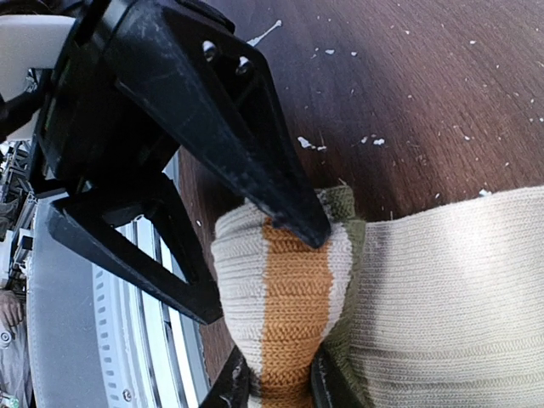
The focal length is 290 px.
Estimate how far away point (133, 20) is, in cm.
5.6
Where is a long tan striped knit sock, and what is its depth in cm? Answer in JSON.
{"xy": [282, 288], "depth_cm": 7.7}
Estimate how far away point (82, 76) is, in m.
0.066
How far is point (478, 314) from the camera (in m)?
0.074
